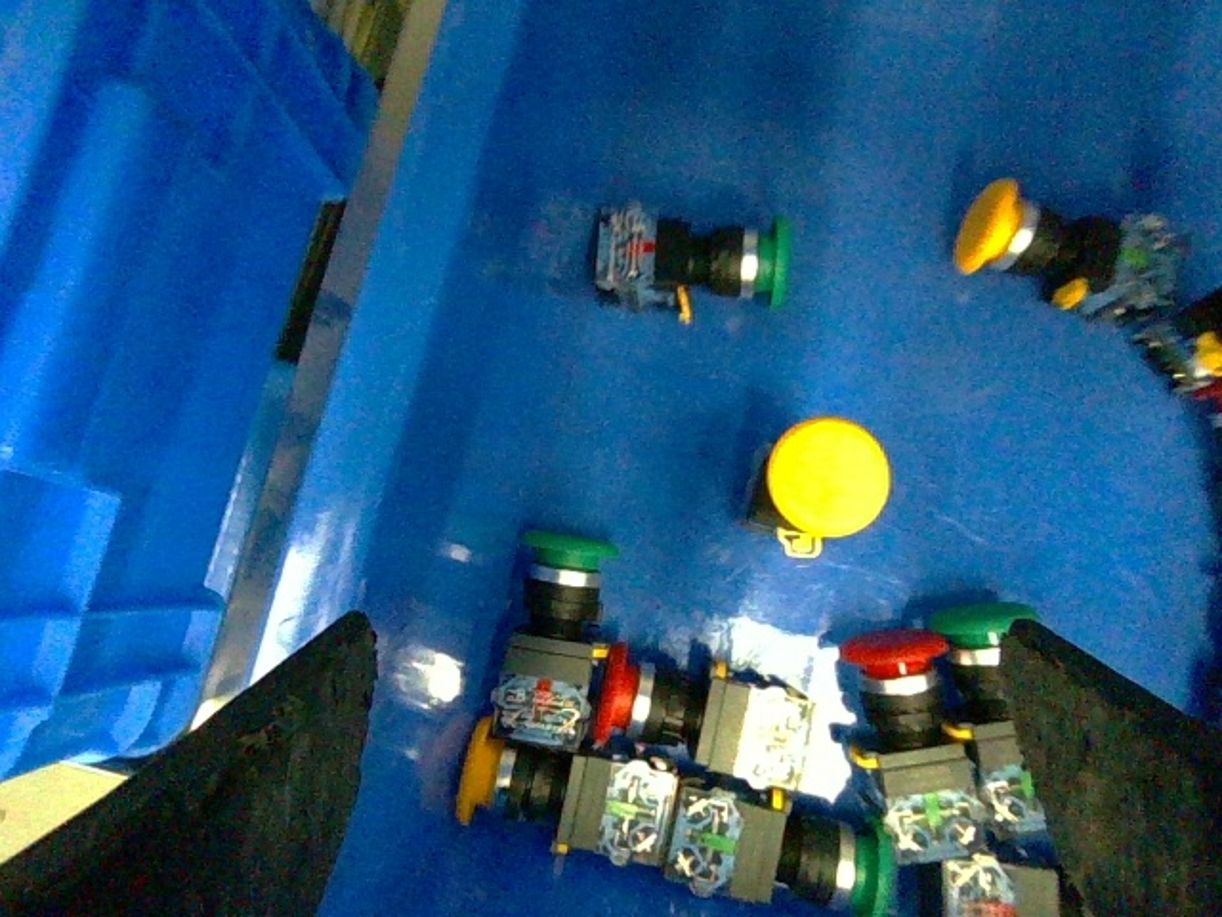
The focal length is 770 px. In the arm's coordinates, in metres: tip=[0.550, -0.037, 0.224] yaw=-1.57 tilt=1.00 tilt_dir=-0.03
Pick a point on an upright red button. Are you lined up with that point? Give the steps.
Upright red button: pixel (896, 656)
Going straight down, the gripper lands at: (594, 768)
Gap right in the picture: about 0.099 m
Gap up in the picture: about 0.035 m
Picture right, in the arm's axes = (cos(yaw), sin(yaw)) = (cos(-1.57), sin(-1.57)) = (0.001, -1.000)
Picture up, in the arm's axes = (-sin(yaw), cos(yaw)) = (1.000, 0.001)
Move = gap right * picture right + gap up * picture up = 0.099 * (0.001, -1.000) + 0.035 * (1.000, 0.001) = (0.035, -0.099) m
New position = tip + move = (0.550, -0.037) + (0.035, -0.099) = (0.585, -0.136) m
Distance to move = sqrt(0.035^2 + (-0.099)^2) = 0.105 m
Lined up (within 0.02 m)? 0.105 >= 0.02, so no
